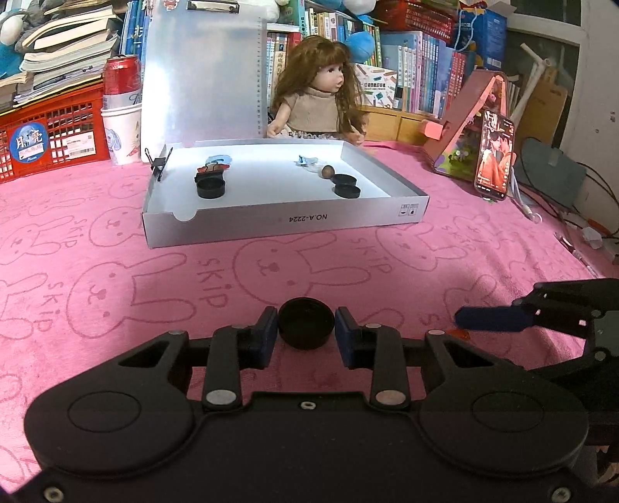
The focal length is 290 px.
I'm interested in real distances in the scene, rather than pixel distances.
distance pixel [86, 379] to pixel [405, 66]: 0.760 m.
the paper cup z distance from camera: 0.350 m.
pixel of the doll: [323, 104]
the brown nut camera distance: 0.396 m.
